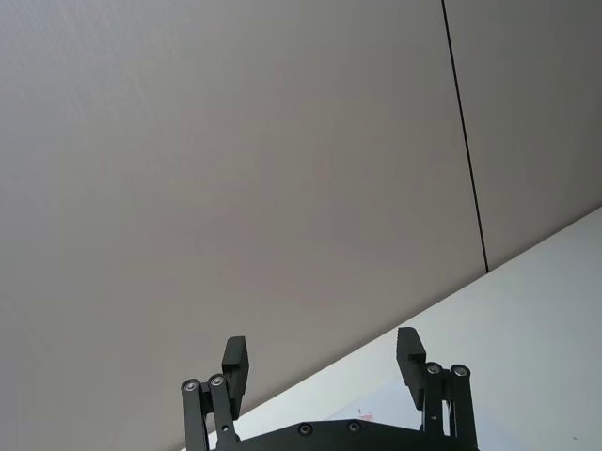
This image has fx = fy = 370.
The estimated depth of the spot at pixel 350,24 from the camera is 39.5 cm.
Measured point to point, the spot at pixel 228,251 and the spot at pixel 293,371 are 16.4 cm apart.
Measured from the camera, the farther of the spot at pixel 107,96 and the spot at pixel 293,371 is the spot at pixel 293,371.
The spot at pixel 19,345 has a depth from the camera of 30.7 cm.
